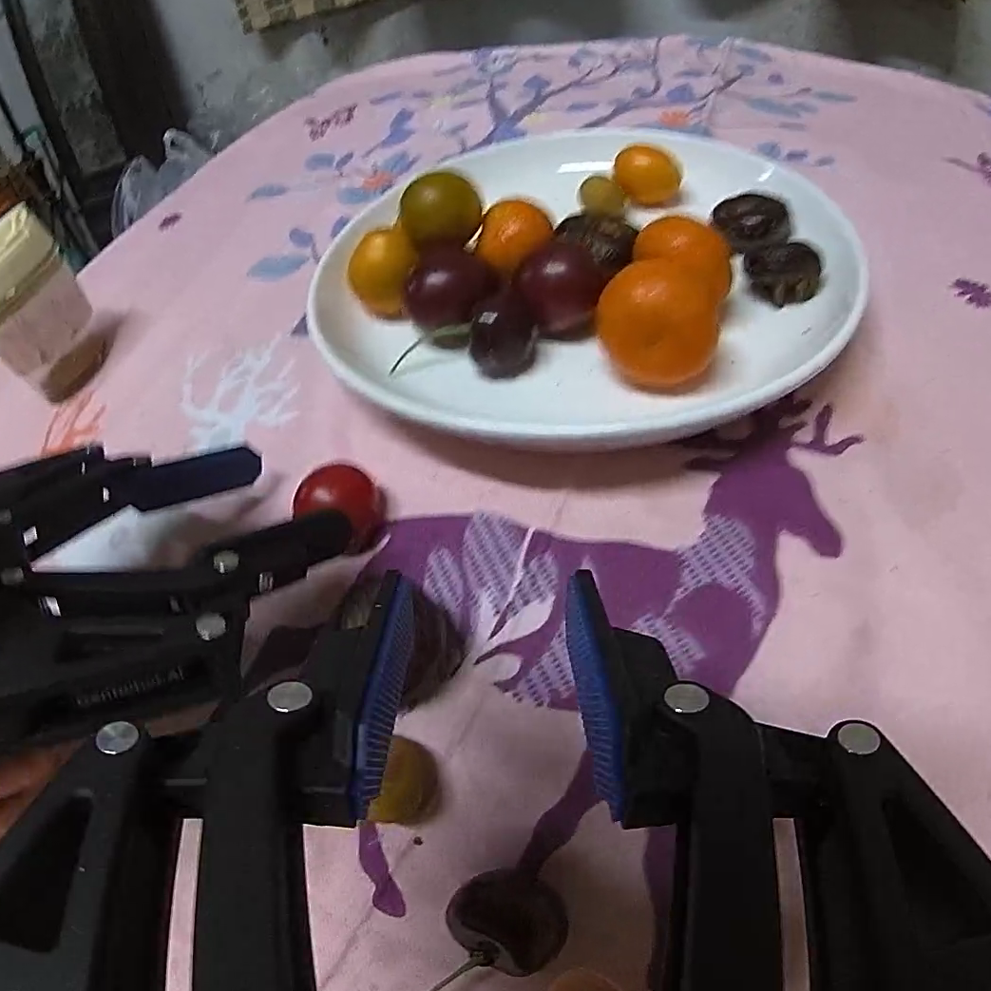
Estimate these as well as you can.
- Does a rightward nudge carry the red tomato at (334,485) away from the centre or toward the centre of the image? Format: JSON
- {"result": "toward the centre"}
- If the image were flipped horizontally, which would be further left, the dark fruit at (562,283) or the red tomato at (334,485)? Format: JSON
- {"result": "the dark fruit"}
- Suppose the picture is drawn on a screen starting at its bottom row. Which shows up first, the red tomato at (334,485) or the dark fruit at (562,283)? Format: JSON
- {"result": "the red tomato"}
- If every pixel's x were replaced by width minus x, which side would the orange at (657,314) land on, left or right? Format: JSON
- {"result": "left"}
